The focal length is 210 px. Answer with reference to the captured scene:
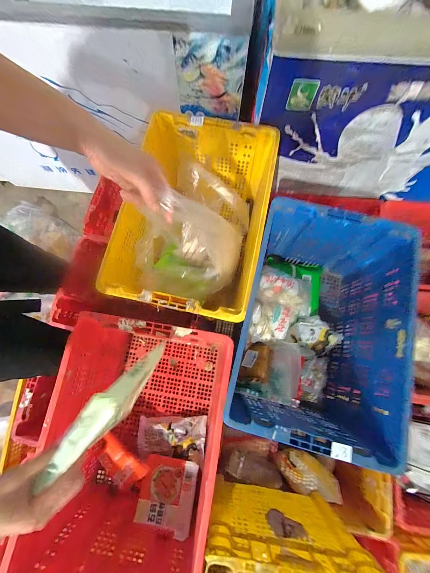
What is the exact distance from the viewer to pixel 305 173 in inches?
34.15

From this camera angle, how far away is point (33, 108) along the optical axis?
26.2 centimetres

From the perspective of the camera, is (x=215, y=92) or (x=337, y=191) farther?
(x=337, y=191)

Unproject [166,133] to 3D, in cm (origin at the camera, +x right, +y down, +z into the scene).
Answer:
(-15.7, -48.2, 71.3)

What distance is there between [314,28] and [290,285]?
59.4 cm

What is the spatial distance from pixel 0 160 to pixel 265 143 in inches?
51.14

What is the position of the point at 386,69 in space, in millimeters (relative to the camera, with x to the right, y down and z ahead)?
(410, -517, 563)

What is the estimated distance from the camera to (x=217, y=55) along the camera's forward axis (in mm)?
631

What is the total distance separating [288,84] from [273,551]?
1.105m

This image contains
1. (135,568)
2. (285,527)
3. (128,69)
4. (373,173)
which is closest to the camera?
(135,568)

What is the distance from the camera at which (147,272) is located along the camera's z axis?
729mm

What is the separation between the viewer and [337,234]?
651mm

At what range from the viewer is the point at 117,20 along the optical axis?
0.581 meters

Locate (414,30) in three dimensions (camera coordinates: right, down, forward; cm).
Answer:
(42.5, -54.1, 50.9)

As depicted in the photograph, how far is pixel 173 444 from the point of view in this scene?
63.5 centimetres

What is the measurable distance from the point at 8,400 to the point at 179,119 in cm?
125.6

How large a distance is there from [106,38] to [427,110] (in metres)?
0.901

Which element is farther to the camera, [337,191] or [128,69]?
[337,191]

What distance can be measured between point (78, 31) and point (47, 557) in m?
1.315

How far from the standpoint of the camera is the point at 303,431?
440 millimetres

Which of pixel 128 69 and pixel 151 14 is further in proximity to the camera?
pixel 128 69

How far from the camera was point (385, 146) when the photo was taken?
2.458ft

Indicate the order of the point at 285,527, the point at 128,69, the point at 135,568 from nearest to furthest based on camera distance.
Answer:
the point at 135,568
the point at 285,527
the point at 128,69
